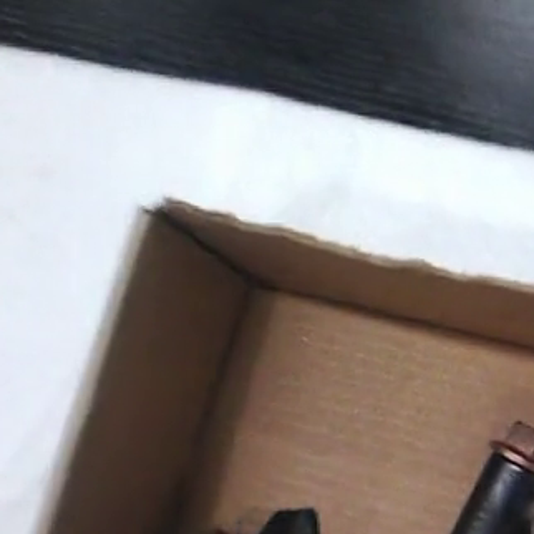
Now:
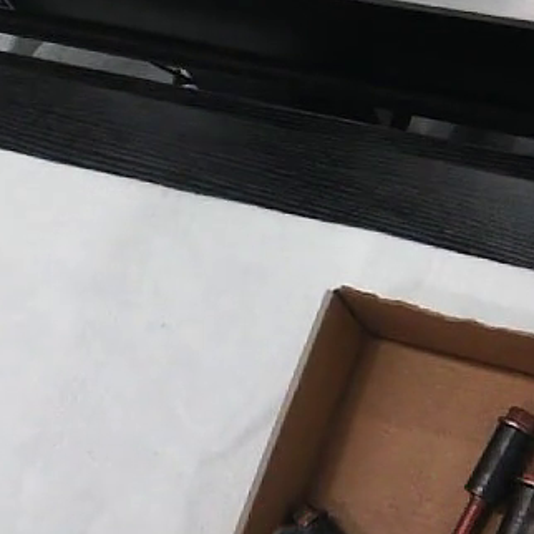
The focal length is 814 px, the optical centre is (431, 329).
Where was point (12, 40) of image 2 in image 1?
out of view
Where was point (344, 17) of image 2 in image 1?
out of view
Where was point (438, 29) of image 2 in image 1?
out of view
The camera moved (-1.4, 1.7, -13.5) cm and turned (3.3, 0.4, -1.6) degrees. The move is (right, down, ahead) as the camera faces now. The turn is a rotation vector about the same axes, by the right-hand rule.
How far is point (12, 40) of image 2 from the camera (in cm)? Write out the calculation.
In image 1: out of view, so can't triangulate
Estimated depth ≈ 51.7 cm
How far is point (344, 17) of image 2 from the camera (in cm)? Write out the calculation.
In image 1: out of view, so can't triangulate
Estimated depth ≈ 43.0 cm
